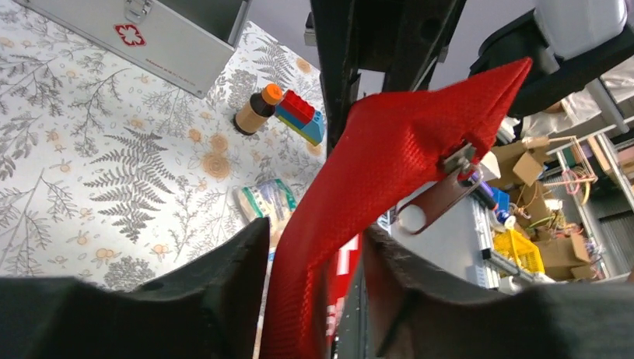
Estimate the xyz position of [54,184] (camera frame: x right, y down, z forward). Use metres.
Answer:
(-0.294, 0.005, 0.371)

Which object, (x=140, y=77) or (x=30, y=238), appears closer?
(x=30, y=238)

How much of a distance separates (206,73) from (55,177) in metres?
0.24

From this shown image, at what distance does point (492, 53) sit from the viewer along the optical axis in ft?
1.27

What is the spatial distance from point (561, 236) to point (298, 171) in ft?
10.75

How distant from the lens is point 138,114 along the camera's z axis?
46.8cm

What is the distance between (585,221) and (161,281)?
423.6 cm

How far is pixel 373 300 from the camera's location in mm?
113

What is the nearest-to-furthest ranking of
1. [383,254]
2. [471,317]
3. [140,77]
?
[471,317], [383,254], [140,77]

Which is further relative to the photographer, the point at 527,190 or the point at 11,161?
the point at 527,190

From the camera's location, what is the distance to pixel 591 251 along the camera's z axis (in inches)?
115.54

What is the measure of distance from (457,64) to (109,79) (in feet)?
2.34

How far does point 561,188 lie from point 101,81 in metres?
4.21

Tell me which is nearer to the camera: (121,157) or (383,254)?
(383,254)

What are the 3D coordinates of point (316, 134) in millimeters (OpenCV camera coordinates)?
(-2, -88, 655)

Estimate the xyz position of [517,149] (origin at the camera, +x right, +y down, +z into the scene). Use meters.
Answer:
(1.664, -0.251, 2.750)

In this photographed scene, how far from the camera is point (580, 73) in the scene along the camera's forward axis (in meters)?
0.34

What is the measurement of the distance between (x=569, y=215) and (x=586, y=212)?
0.17 meters

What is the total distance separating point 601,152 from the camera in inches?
137.94

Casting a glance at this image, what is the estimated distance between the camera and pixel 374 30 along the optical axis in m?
0.16

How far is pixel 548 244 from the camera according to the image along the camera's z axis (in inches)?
115.63

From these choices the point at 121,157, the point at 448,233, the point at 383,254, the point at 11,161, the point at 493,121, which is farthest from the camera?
the point at 448,233

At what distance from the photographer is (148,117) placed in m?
0.48
